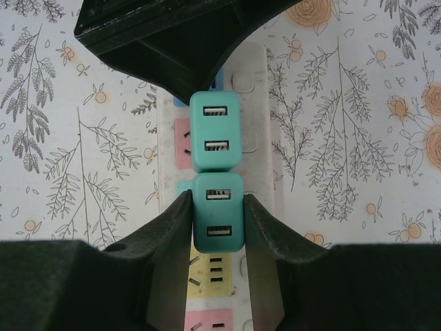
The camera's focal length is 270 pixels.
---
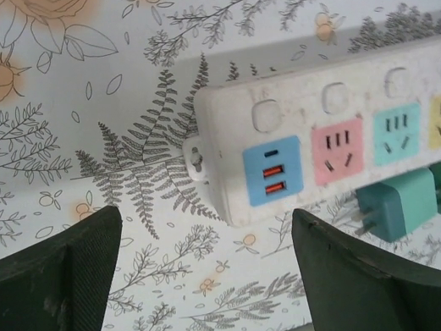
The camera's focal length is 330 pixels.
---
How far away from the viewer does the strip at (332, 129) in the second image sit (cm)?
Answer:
About 19 centimetres
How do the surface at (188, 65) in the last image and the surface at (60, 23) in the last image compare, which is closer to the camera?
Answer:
The surface at (60, 23) in the last image
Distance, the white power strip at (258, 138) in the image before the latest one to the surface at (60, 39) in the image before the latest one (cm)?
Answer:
About 17 centimetres
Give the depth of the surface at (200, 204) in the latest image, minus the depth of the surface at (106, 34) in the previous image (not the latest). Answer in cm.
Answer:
11 centimetres
